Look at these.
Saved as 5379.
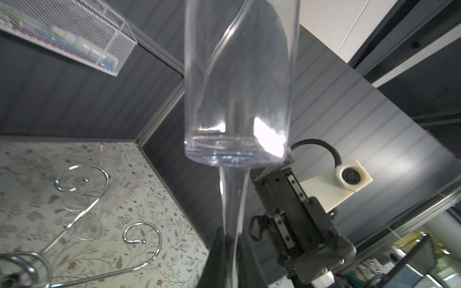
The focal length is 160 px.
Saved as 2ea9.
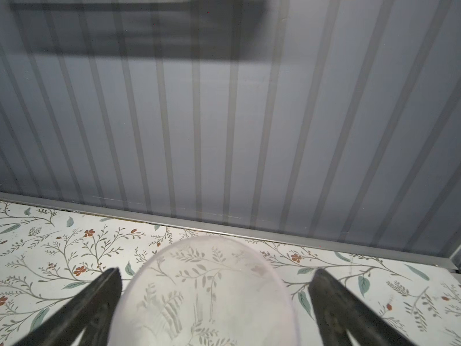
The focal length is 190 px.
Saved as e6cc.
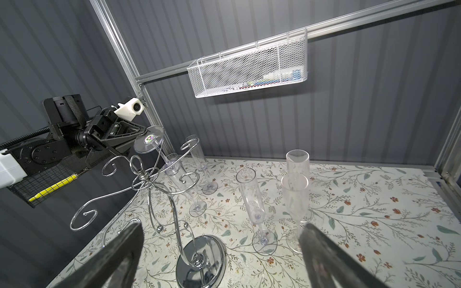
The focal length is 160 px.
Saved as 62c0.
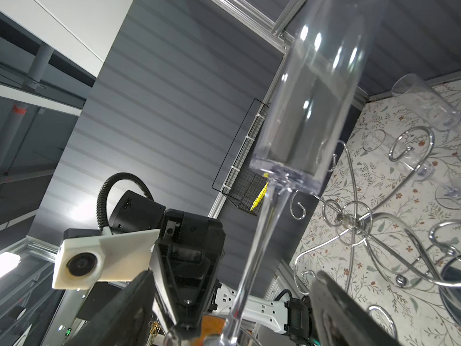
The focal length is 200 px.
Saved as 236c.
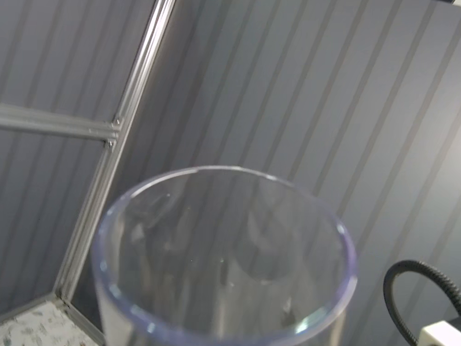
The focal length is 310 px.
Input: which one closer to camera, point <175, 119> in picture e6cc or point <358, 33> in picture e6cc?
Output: Point <358, 33> in picture e6cc.
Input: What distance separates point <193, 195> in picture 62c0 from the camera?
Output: About 774 millimetres.
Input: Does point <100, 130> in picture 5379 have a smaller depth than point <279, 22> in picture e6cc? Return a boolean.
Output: False
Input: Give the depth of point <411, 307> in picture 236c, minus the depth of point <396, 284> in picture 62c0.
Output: 146 millimetres.
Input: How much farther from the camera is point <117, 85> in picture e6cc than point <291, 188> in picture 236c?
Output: 714 millimetres.
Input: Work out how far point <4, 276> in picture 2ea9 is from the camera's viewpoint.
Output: About 263 millimetres.
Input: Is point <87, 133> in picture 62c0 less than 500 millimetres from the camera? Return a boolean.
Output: False
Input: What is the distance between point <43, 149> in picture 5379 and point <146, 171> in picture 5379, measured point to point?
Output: About 349 millimetres.
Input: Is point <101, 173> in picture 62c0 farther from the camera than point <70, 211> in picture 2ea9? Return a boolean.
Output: True
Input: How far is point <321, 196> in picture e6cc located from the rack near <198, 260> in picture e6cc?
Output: About 431 millimetres.
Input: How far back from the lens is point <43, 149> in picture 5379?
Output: About 519 millimetres.
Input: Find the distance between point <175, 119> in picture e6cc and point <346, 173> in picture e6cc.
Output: About 829 millimetres.
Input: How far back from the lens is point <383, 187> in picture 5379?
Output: About 602 millimetres.
